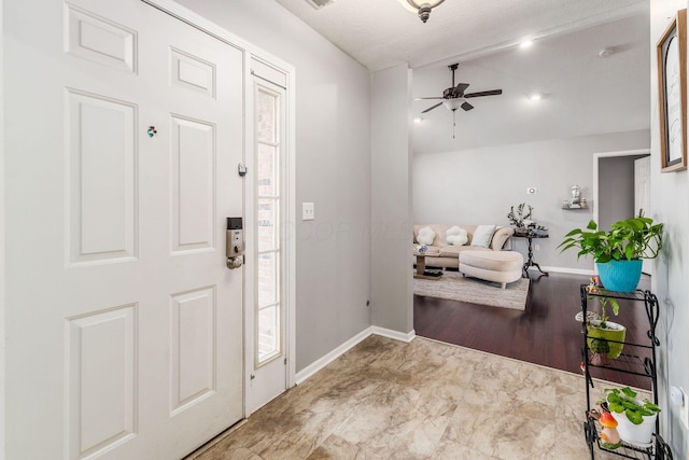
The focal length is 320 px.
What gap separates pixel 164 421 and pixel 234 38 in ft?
6.18

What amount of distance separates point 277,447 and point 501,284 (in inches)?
164

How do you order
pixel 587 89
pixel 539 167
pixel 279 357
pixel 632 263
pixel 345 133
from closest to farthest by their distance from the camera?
pixel 632 263 → pixel 279 357 → pixel 345 133 → pixel 587 89 → pixel 539 167

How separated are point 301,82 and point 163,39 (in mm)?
925

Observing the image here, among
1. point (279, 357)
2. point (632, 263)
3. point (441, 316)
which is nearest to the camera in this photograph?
point (632, 263)

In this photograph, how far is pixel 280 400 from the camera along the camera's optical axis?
1.96m

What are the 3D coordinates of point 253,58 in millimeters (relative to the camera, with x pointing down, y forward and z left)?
(-960, 1798, 510)

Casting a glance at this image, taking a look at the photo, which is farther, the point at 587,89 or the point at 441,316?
the point at 587,89

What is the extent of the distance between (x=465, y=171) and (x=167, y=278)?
22.2 ft

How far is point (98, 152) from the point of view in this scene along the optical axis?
1.21 m

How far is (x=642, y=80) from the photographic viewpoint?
4.11 meters

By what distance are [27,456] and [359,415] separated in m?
1.40

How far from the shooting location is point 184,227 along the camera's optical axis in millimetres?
1486

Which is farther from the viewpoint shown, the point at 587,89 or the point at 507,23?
the point at 587,89

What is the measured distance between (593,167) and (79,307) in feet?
23.7

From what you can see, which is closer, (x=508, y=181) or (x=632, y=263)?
(x=632, y=263)

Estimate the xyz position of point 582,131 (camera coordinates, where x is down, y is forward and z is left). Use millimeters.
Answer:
(-1736, 5680, -4226)

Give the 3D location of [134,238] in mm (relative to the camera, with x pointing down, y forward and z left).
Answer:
(35, 1314, 863)

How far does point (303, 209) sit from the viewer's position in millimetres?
2182

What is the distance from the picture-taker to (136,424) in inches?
52.4

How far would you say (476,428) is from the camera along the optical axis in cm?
171

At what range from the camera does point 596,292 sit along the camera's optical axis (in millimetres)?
1552

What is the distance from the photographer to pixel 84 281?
118 cm
